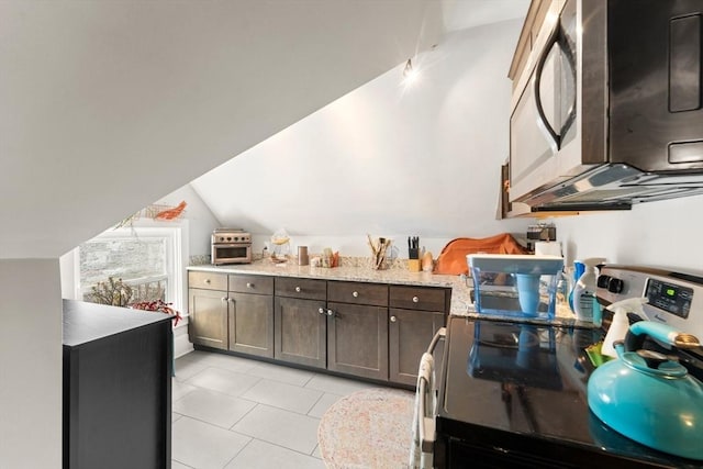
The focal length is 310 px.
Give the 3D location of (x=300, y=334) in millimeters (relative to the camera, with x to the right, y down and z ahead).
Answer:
(-487, 954, 2947)

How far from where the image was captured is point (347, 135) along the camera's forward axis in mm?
2559

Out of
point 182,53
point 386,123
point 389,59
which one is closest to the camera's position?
point 182,53

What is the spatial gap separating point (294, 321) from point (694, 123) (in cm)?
290

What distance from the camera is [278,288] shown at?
3.03 metres

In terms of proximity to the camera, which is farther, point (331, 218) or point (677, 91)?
point (331, 218)

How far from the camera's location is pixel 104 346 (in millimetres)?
1093

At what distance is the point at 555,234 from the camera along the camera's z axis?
2514 mm

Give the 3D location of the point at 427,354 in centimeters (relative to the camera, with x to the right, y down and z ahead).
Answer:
(27, 42, 109)

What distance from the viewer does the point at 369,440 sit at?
1.97m

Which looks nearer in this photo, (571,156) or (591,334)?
(571,156)

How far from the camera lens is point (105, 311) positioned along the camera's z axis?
4.45 feet

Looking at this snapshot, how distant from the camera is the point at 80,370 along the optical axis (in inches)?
39.9

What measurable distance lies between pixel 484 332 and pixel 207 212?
11.1 feet

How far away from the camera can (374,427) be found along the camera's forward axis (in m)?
2.11

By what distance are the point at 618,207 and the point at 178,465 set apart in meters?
2.59

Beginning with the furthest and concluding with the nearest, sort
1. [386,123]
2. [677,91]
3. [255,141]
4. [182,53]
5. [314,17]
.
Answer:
1. [386,123]
2. [255,141]
3. [314,17]
4. [182,53]
5. [677,91]

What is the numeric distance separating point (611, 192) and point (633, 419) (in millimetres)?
553

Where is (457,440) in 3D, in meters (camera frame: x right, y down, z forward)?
(0.23, 0.44, 0.66)

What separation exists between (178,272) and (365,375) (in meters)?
2.25

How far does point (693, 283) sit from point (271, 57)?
122 centimetres

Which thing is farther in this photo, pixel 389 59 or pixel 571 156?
pixel 389 59

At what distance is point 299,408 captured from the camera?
2.38 m
